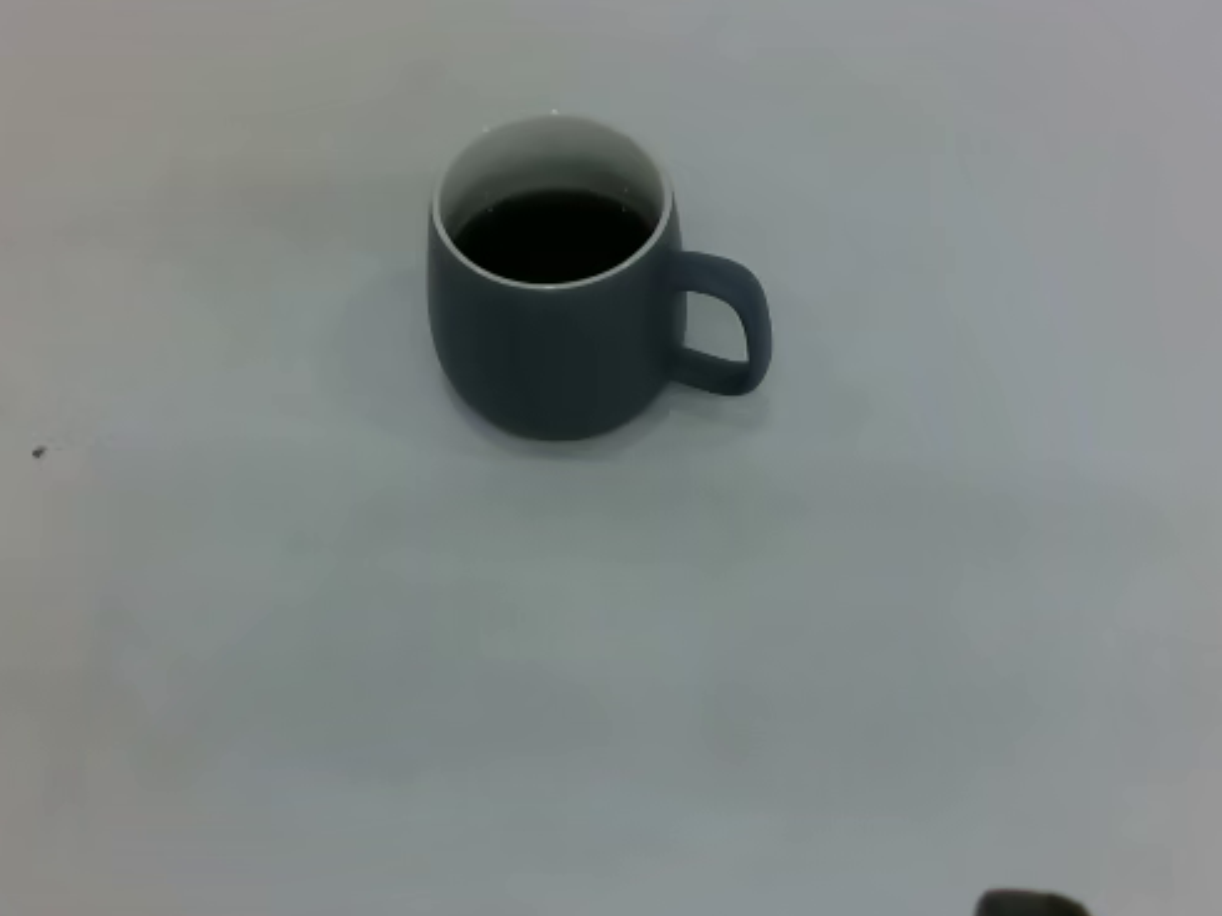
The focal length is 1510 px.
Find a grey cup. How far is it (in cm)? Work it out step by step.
Location: (541, 359)
Edges: (542, 117), (628, 421)
Apparent span = sqrt((628 - 542)^2 + (421 - 117)^2) = 316 px
Actual span ≈ 11.3 cm
Distance = focal length * actual span / apparent span = 1510 * 11.3 / 316 = 54.0 cm
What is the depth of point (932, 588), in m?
0.55
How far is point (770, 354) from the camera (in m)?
0.58
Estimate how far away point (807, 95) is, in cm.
66.6
